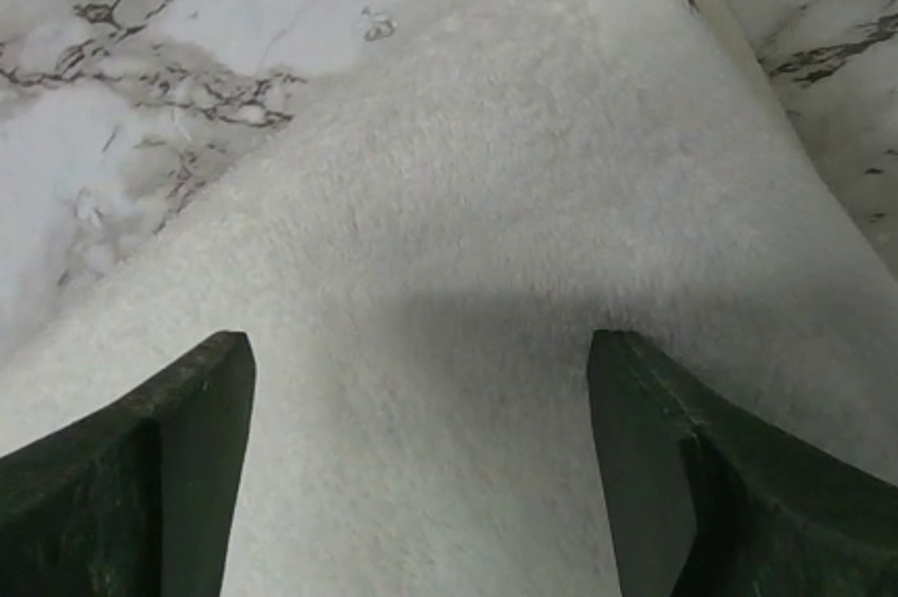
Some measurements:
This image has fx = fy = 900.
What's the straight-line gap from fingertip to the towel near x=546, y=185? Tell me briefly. Distance from the fingertips to the towel near x=546, y=185: 3.4 cm.
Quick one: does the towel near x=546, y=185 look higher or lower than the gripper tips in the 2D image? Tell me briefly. In the 2D image, the towel near x=546, y=185 appears higher than the gripper tips.
